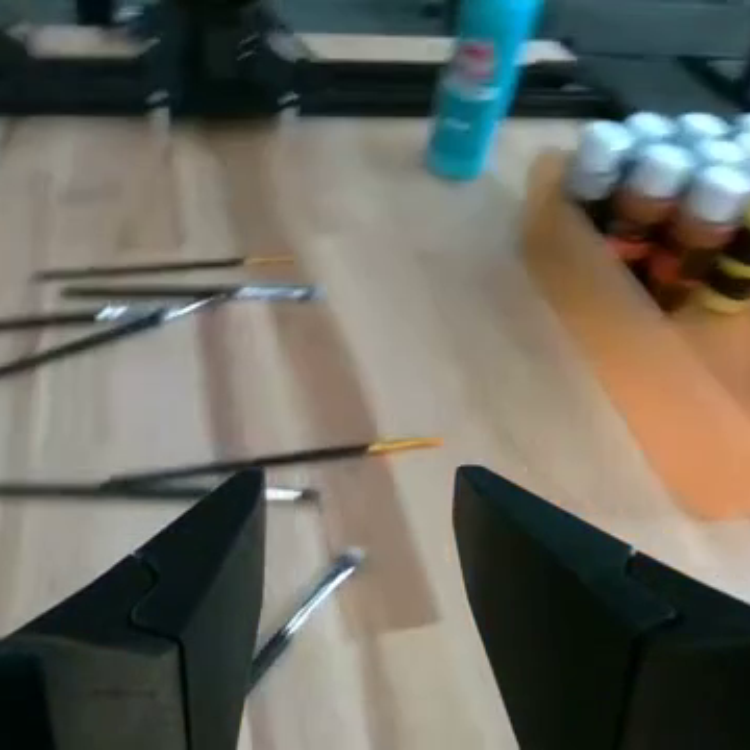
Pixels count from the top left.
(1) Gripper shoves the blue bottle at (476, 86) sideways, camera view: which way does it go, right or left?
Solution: right
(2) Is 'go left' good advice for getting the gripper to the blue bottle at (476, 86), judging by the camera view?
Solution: no
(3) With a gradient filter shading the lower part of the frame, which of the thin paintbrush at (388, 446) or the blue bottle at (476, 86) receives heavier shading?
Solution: the thin paintbrush
